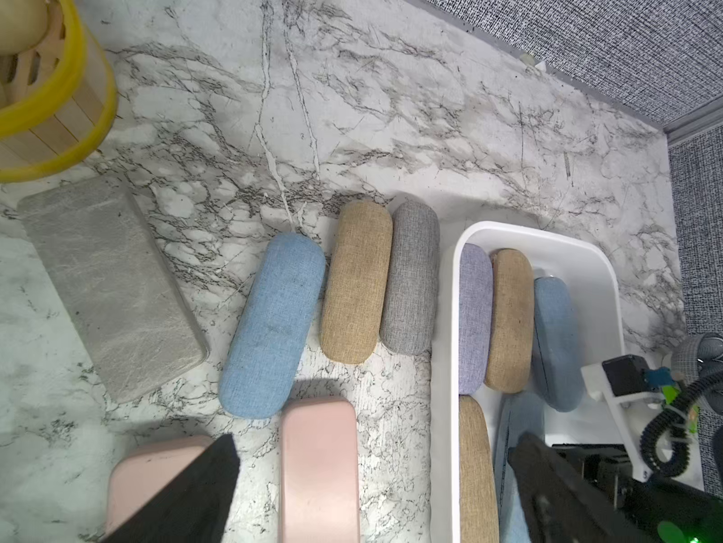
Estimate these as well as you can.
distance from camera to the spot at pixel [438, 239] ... 13.2 in
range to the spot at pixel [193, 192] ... 11.5 in
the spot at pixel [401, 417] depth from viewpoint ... 12.8 in
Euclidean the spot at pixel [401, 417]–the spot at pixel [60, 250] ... 12.8 in
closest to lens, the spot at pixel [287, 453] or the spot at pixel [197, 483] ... the spot at pixel [197, 483]
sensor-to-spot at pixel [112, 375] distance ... 8.8 in
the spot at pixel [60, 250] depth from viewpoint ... 8.9 in
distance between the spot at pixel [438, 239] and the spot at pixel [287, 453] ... 9.6 in
